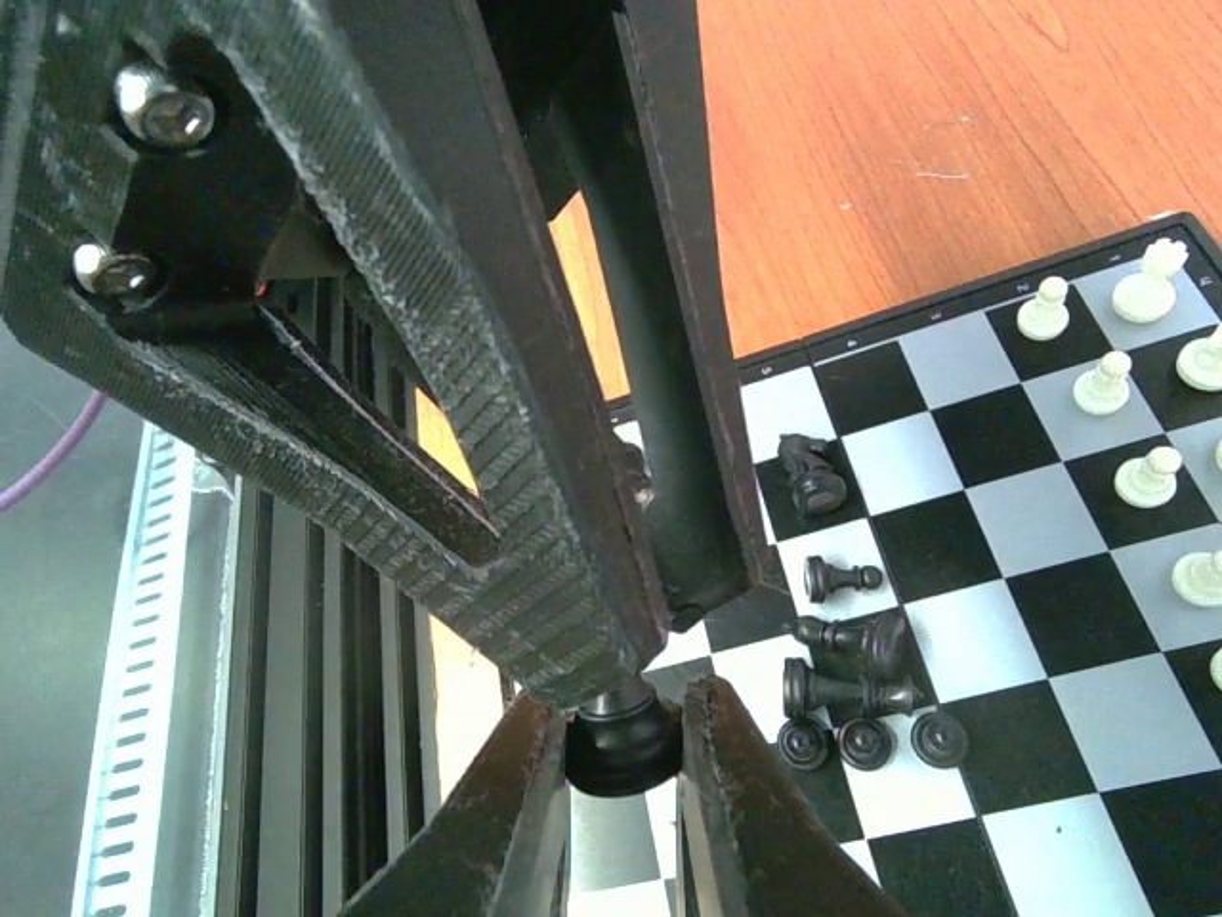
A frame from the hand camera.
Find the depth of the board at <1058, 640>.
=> 222 mm.
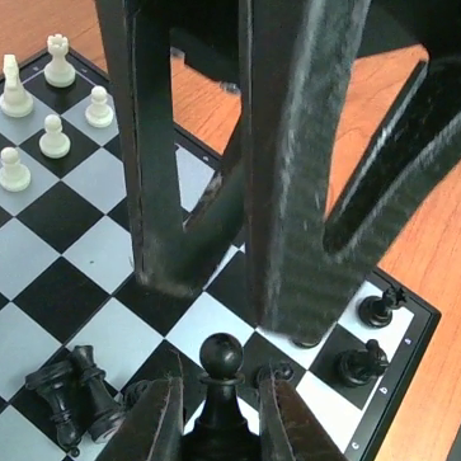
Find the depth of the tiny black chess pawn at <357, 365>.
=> 232 mm.
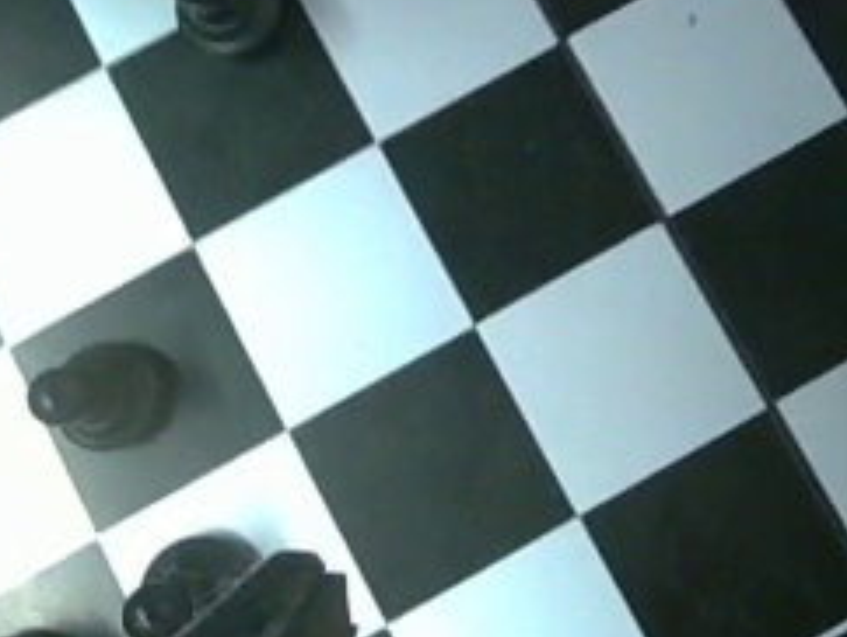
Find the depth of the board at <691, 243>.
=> 205 mm.
